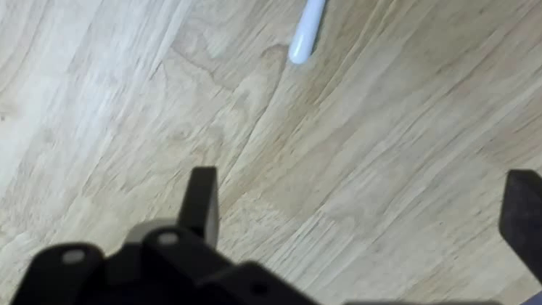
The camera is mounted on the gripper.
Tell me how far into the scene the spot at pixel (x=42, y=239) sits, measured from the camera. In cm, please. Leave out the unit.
45.9

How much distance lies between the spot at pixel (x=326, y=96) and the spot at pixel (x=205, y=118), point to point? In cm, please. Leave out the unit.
8.6

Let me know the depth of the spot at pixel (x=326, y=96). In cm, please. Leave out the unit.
34.8

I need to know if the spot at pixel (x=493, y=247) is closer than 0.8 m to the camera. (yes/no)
yes

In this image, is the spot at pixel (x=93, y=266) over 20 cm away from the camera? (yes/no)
no

